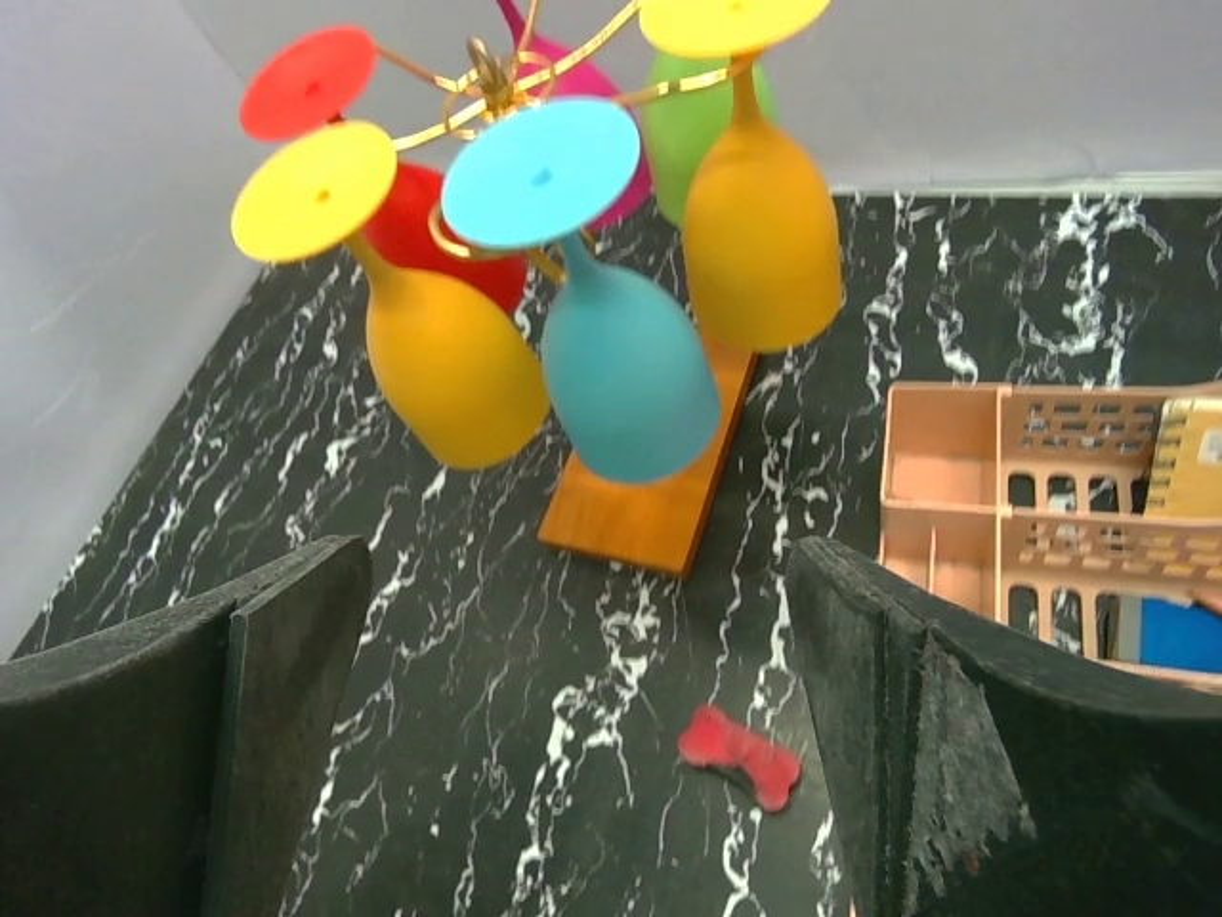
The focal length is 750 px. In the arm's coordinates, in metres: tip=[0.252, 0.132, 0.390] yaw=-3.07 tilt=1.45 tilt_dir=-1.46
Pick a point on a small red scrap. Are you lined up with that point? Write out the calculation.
Small red scrap: at (715, 740)
Going straight down, the gripper lands at: (795, 802)
Gap right in the image ≈ -0.042 m
Gap up in the image ≈ 0.036 m
Image right, in the arm's axes = (cos(yaw), sin(yaw)) = (cos(-3.07), sin(-3.07)) = (-0.997, -0.072)
Image up, in the arm's axes = (-sin(yaw), cos(yaw)) = (0.072, -0.997)
Move = gap right * image right + gap up * image up = -0.042 * (-0.997, -0.072) + 0.036 * (0.072, -0.997) = (0.044, -0.033) m
New position = tip + move = (0.252, 0.132) + (0.044, -0.033) = (0.296, 0.099) m
Length of the move = sqrt(0.044^2 + (-0.033)^2) = 0.055 m
Lined up (within 0.02 m)? 0.055 >= 0.02, so no
